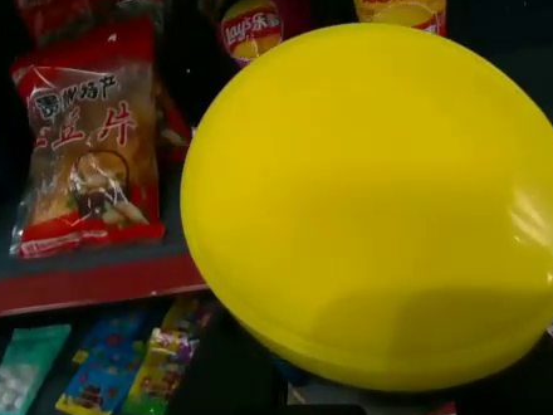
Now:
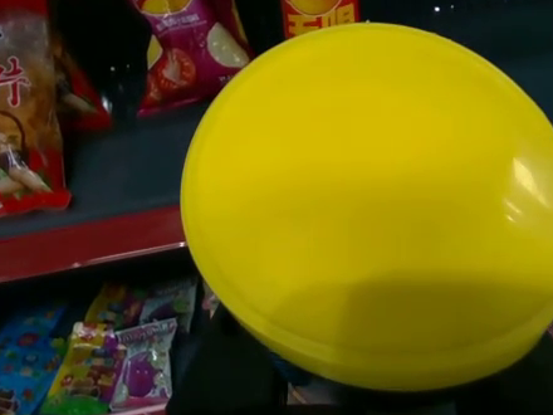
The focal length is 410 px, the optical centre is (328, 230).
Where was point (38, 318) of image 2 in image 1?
[123, 321]
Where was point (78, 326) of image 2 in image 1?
[156, 331]
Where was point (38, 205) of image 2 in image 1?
[136, 235]
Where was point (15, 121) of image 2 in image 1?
[122, 159]
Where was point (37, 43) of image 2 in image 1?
[142, 88]
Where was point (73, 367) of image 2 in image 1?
[151, 370]
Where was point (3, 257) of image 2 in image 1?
[105, 280]
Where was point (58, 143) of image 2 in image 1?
[155, 178]
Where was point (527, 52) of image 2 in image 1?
out of view
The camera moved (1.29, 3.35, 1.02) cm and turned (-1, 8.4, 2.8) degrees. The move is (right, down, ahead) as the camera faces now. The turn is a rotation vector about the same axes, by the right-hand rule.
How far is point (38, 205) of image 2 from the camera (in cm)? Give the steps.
Match in image 1: (136, 235)
Lens distortion: small
Corrected for the turn = (136, 235) rotated by (1, -8.4, -2.8) degrees = (57, 240)
Parallax in y = 240 - 205 = 35 px
Pixels from centre = 240 - 230 = 10 px
Depth = (focal length * move down - pixels from centre * move ahead) / parallax = (410 * 3.35 - 10 * 1.02) / 35 = (1373.5 - 10.2) / 35 = 1363.3 / 35 = 39.0 cm
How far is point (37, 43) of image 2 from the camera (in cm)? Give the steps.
Match in image 1: (142, 88)
Lens distortion: small
Corrected for the turn = (142, 88) rotated by (1, -8.4, -2.8) degrees = (54, 79)
Parallax in y = 79 - 43 = 36 px
Pixels from centre = 79 - 230 = -151 px
Depth = (focal length * move down - pixels from centre * move ahead) / parallax = (410 * 3.35 - (-151) * 1.02) / 36 = (1373.5 - (-154.02)) / 36 = 1527.52 / 36 = 42.4 cm
